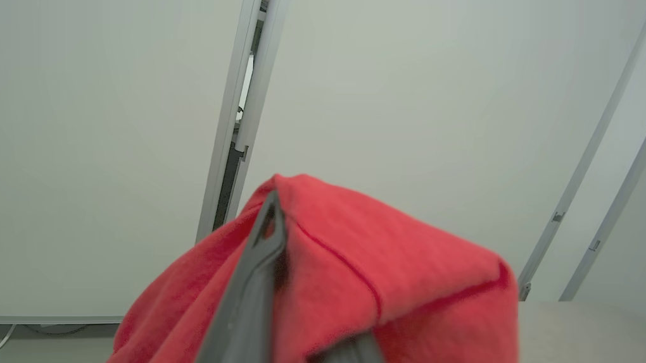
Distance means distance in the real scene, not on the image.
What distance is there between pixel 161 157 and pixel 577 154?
3.988 ft

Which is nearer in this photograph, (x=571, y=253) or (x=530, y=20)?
(x=530, y=20)

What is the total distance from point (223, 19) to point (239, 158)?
0.838 feet

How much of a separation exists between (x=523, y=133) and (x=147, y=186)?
96.7 centimetres

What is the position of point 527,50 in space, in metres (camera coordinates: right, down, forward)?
(0.508, -0.326, 0.806)

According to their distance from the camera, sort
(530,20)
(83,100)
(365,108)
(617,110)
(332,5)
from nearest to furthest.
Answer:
(83,100) → (332,5) → (365,108) → (530,20) → (617,110)

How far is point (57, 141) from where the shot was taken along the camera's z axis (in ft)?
1.560

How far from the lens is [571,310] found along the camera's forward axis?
27.74 inches

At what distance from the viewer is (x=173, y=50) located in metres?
0.505

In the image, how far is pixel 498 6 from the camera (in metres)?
0.723

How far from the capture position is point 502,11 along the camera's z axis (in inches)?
28.88

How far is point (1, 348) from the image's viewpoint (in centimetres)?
53.7

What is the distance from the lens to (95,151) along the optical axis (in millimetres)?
505

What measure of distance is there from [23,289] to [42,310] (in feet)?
0.192

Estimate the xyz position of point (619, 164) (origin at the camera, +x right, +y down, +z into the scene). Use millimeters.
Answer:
(930, -55, 1024)

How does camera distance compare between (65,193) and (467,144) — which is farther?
(467,144)

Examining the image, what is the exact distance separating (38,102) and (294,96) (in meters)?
0.437

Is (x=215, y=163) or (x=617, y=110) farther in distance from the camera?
(x=617, y=110)

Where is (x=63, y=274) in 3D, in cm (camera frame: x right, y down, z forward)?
(-51.0, 18.5, 55.0)

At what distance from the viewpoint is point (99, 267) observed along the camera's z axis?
57.4 cm

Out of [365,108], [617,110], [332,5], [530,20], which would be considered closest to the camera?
[332,5]

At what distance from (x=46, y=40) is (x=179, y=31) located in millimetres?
201

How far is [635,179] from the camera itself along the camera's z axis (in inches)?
39.04
